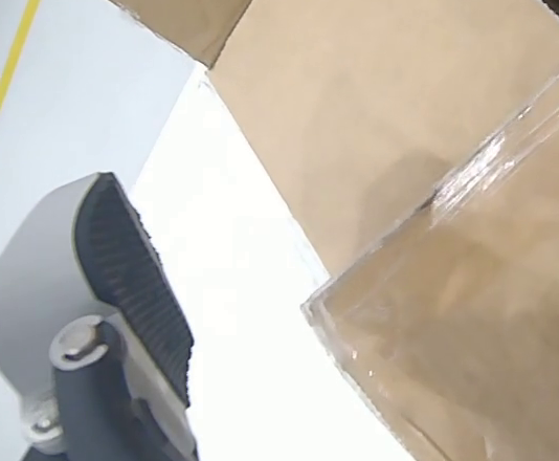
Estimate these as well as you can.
What's the depth to the point at 166,82?
Answer: 1512 mm
Estimate depth: the point at 299,429.
Answer: 430 mm
Say whether the point at 373,429 is located less than 600 mm from the camera that shot this.
Answer: yes
If I'm looking through this camera, how far away is the point at 307,358?
Answer: 420 mm
Relative to the camera, is the point at 197,261 farther off than the point at 16,211?
Answer: no
Tell me the distance between the camera and the point at 514,259.
Answer: 129 mm
how far apart the point at 307,358 and the point at 16,211
Answer: 1991 mm
